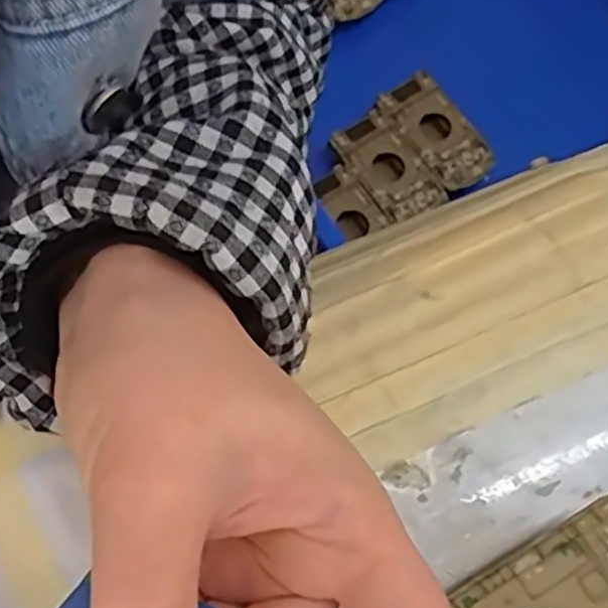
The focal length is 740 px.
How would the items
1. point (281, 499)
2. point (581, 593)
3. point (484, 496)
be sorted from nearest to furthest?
point (281, 499)
point (581, 593)
point (484, 496)

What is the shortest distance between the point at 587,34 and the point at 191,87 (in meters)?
0.572

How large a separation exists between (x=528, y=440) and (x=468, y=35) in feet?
2.207

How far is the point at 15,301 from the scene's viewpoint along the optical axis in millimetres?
209

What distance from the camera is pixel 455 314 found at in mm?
242

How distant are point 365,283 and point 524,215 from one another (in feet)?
0.194

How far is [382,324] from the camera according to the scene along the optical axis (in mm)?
237

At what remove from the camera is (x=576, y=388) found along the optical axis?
0.244 metres

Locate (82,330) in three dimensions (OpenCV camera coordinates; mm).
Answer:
(-54, 6, 176)

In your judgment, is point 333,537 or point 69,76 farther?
point 69,76

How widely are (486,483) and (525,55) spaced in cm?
63.3

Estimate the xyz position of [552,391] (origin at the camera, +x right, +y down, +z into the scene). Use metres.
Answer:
(0.077, 0.028, 0.243)

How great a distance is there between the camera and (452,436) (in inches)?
9.26

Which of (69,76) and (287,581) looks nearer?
(287,581)

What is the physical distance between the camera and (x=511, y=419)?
238 millimetres

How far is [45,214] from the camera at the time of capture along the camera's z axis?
0.590 feet

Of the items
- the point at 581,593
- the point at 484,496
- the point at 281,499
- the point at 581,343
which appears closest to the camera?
the point at 281,499

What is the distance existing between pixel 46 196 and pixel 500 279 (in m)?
0.143

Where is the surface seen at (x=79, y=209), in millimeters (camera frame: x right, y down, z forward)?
(-55, -23, 179)

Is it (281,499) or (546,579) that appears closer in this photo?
(281,499)

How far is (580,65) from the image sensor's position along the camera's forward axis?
2.380 feet

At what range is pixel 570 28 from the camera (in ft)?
2.354

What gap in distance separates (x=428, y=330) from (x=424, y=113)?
41.2 cm
